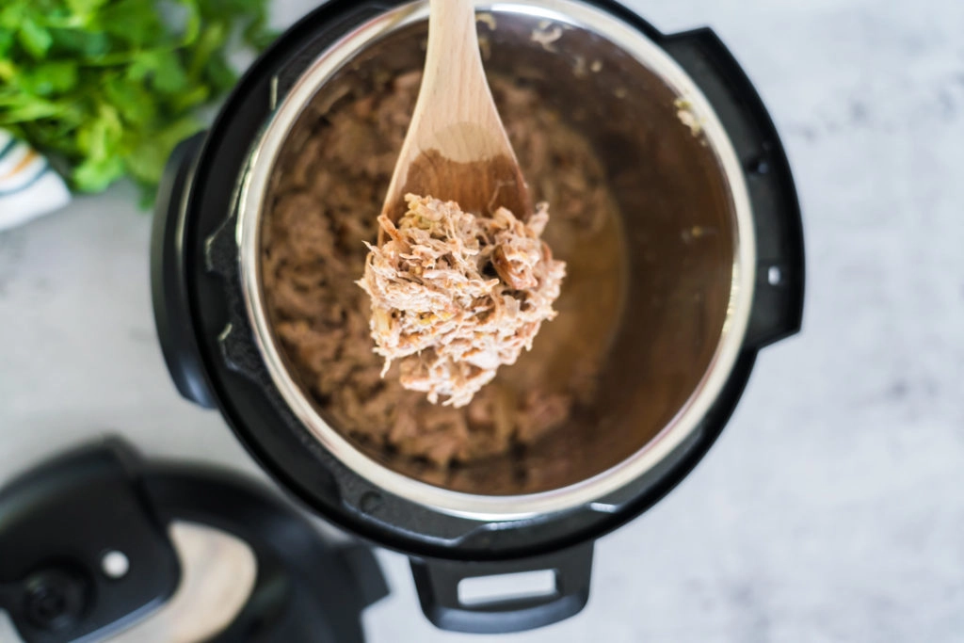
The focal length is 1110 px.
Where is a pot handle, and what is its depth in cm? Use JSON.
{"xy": [760, 182], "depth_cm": 49.4}
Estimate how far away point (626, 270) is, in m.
0.55
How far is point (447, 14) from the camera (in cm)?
44.0
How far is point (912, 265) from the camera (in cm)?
62.0
